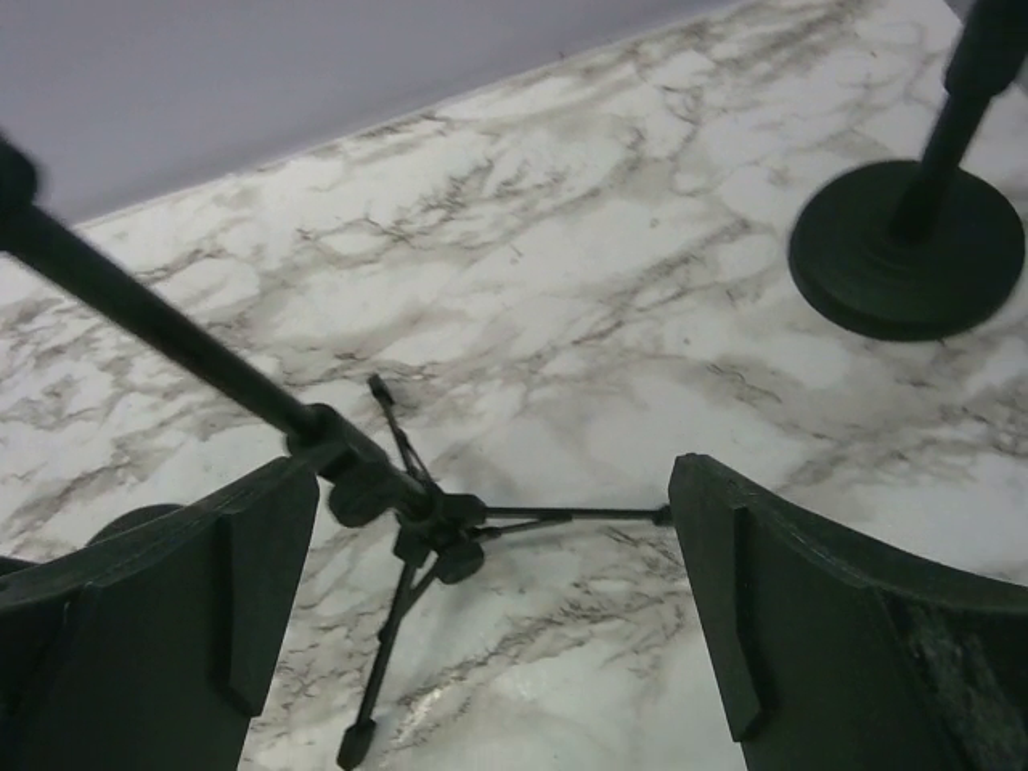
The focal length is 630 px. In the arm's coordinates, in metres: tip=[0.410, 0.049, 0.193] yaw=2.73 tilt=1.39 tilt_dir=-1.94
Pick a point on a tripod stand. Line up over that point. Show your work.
Tripod stand: pixel (440, 522)
Going straight down, the gripper lands at: (598, 606)
Offset right in the image ≈ -0.054 m
Offset up in the image ≈ 0.024 m
Image right, in the arm's axes = (cos(yaw), sin(yaw)) = (cos(2.73), sin(2.73)) = (-0.916, 0.400)
Image up, in the arm's axes = (-sin(yaw), cos(yaw)) = (-0.400, -0.916)
Move = offset right · image right + offset up · image up = -0.054 · (-0.916, 0.400) + 0.024 · (-0.400, -0.916) = (0.040, -0.044) m
New position = tip + move = (0.410, 0.049) + (0.040, -0.044) = (0.450, 0.005) m
Length of the move = √(0.040² + (-0.044)²) = 0.059 m
Lined up before moving (within 0.02 m)? 0.059 ≥ 0.02, so no
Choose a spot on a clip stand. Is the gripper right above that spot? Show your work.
Clip stand: pixel (908, 248)
Going straight down, the gripper lands at: (598, 606)
Offset right in the image ≈ 0.175 m
Offset up in the image ≈ 0.162 m
Image right, in the arm's axes = (cos(yaw), sin(yaw)) = (cos(2.73), sin(2.73)) = (-0.916, 0.400)
Image up, in the arm's axes = (-sin(yaw), cos(yaw)) = (-0.400, -0.916)
Move = offset right · image right + offset up · image up = 0.175 · (-0.916, 0.400) + 0.162 · (-0.400, -0.916) = (-0.225, -0.078) m
New position = tip + move = (0.410, 0.049) + (-0.225, -0.078) = (0.185, -0.029) m
Length of the move = √((-0.225)² + (-0.078)²) = 0.238 m
Lined up (within 0.02 m)? 0.238 ≥ 0.02, so no
